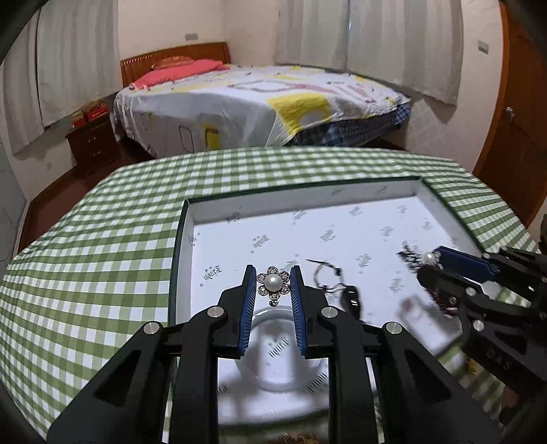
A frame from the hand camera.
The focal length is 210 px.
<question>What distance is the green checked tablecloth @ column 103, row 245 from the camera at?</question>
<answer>Roughly 20.6 centimeters.</answer>
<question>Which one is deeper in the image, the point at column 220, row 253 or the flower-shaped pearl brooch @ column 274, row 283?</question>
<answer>Looks like the point at column 220, row 253.</answer>
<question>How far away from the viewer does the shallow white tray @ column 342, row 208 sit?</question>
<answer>Maybe 25.2 centimeters.</answer>
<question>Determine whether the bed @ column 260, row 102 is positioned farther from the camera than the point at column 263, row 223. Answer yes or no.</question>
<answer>Yes.</answer>
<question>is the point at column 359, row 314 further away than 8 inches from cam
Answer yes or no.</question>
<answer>No.</answer>
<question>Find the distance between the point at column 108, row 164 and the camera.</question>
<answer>Approximately 143.4 centimeters.</answer>
